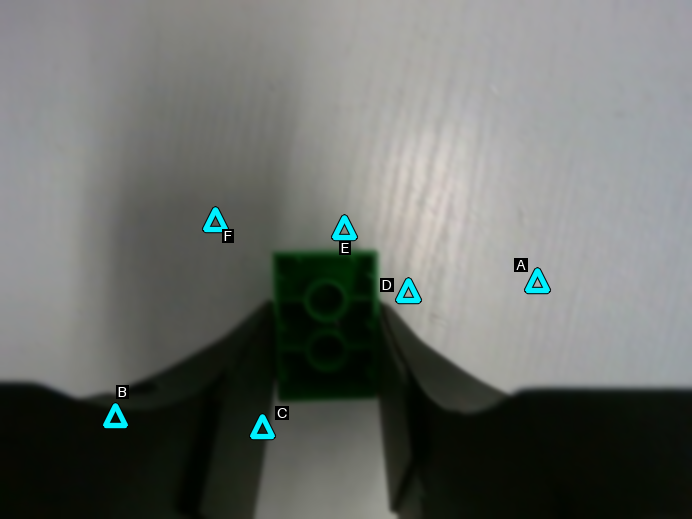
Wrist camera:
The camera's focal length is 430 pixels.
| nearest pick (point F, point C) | Point C |
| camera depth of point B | 4 cm |
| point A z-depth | 16 cm |
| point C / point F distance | 7 cm |
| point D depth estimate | 15 cm |
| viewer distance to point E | 15 cm |
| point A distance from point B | 15 cm |
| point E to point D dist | 3 cm |
